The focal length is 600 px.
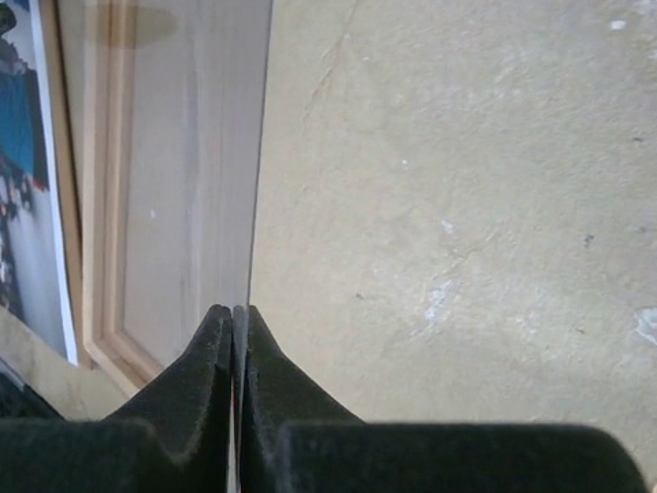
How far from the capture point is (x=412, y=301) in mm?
236

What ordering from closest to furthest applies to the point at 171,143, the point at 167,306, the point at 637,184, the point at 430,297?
1. the point at 637,184
2. the point at 430,297
3. the point at 171,143
4. the point at 167,306

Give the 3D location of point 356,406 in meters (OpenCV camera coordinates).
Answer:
(0.012, 0.071, 0.268)

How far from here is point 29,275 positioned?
1.616 ft

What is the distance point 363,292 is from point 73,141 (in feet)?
0.84

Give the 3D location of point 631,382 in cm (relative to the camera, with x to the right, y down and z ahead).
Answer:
(8.9, 4.1, 19.1)

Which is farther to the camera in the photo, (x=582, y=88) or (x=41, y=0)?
(x=41, y=0)

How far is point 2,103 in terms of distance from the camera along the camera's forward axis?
1.493 ft

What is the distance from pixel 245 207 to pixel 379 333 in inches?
3.52

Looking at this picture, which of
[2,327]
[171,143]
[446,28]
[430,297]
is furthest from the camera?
[2,327]

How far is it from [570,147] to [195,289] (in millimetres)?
211

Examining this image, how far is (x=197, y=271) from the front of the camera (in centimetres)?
32.4

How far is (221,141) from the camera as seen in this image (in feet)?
0.93

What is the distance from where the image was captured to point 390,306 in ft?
0.80

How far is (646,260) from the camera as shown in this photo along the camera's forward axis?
18.1cm

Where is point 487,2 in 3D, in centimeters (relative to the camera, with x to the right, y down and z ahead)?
(4.8, -7.6, 19.4)

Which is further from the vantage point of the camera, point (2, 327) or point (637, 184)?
point (2, 327)

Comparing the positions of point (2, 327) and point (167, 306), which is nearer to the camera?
point (167, 306)

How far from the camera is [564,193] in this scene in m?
0.19

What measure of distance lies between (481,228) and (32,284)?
0.42 meters

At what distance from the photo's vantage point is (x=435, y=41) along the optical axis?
0.21 meters

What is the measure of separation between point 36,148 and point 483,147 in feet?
1.17

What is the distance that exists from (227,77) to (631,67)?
16.1 cm
